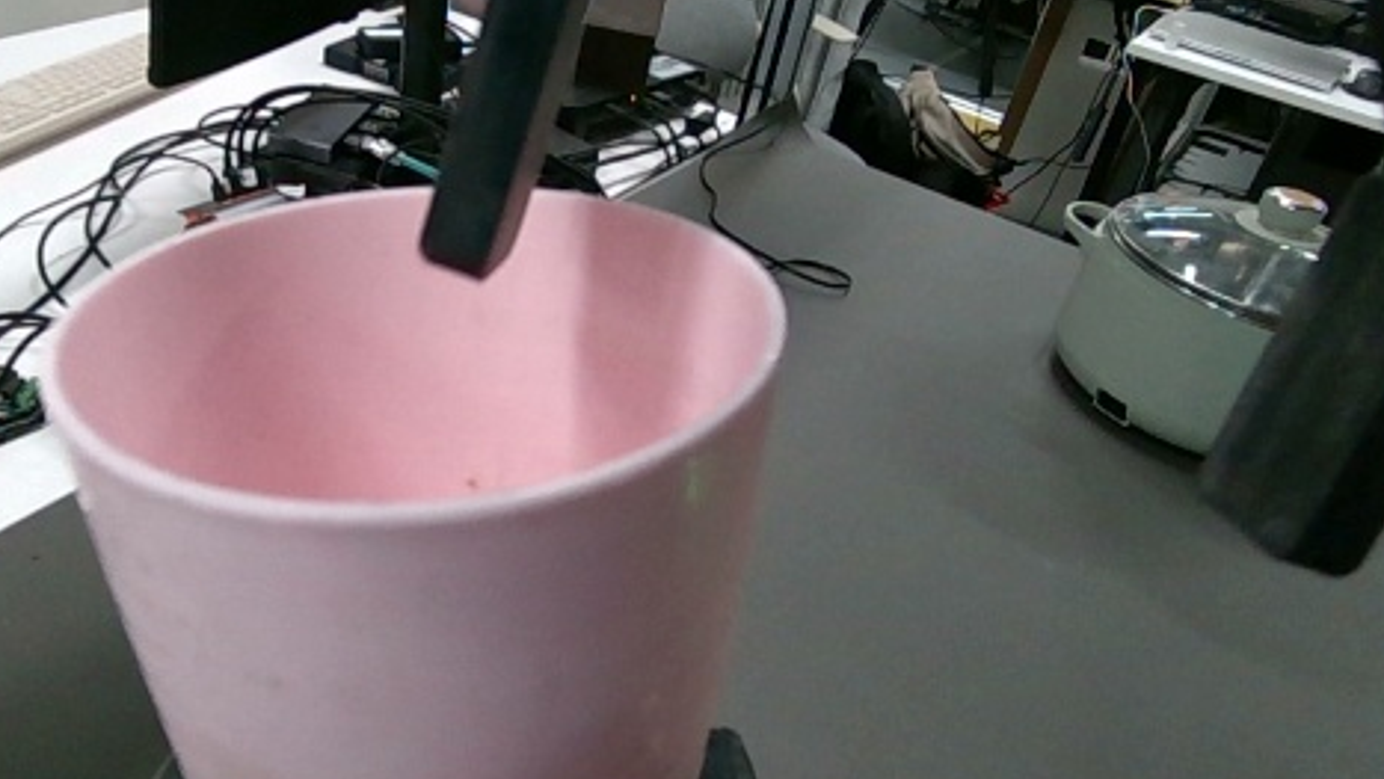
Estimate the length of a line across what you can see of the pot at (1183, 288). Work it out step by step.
Actual span ≈ 20.6 cm
Opposite edges: (1178, 444), (1197, 199)
Span in pixels = √((1197 - 1178)² + (444 - 199)²) = 246 px
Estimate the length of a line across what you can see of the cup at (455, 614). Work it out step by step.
Actual span ≈ 5.8 cm
Opposite edges: (98, 552), (720, 660)
Span in pixels = √((720 - 98)² + (660 - 552)²) = 631 px
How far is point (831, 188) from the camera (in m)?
1.258
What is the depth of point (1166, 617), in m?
0.761
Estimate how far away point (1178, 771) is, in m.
0.655
